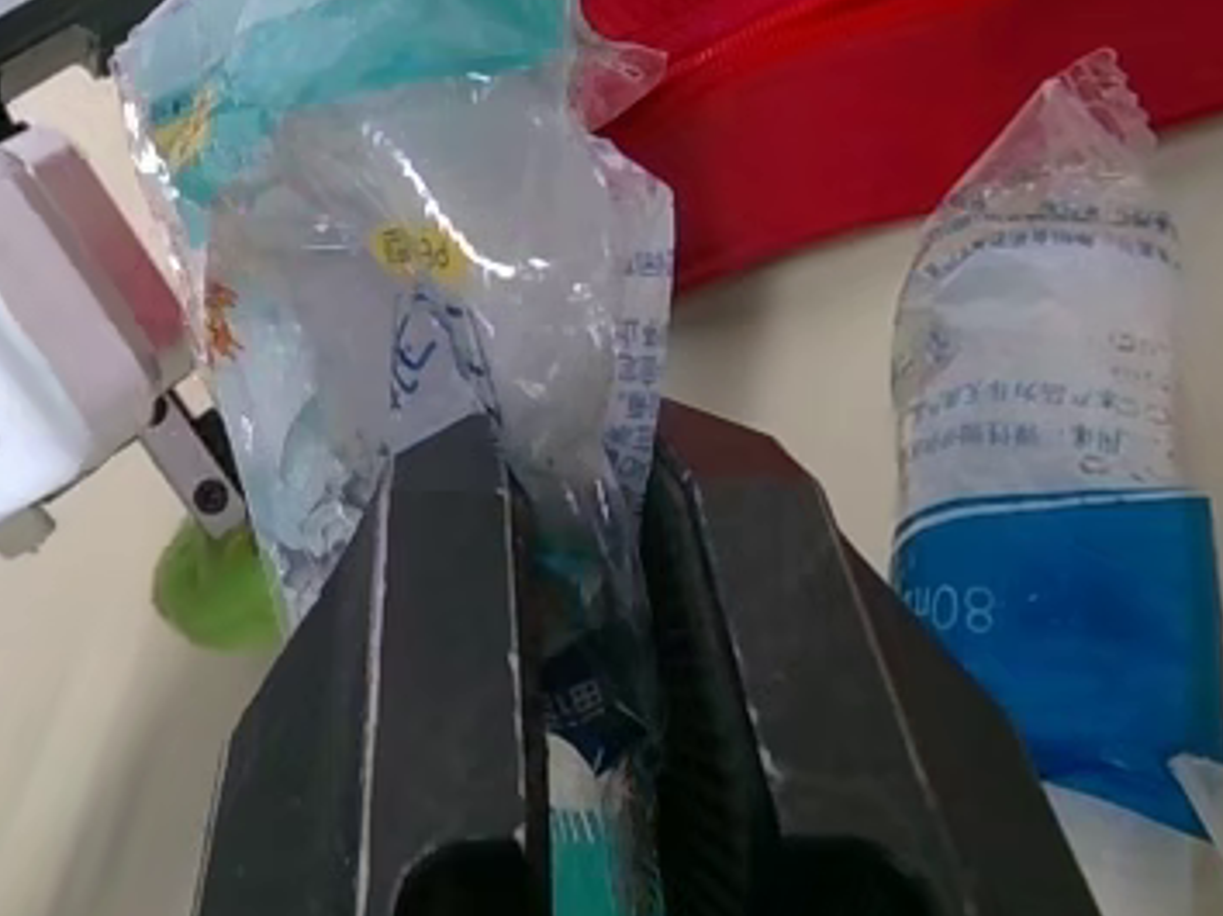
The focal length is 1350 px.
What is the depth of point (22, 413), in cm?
18.8
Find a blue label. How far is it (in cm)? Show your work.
Pixel: (1076, 603)
Edge pixels: (1055, 500), (1067, 787)
Apparent size = √((1067 - 1055)² + (787 - 500)²) = 287 px
Actual size ≈ 3.1 cm
Depth = focal length × actual size / apparent size = 1350 × 3.1 / 287 = 14.6 cm
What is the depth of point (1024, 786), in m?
0.062
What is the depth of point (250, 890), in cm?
5.9
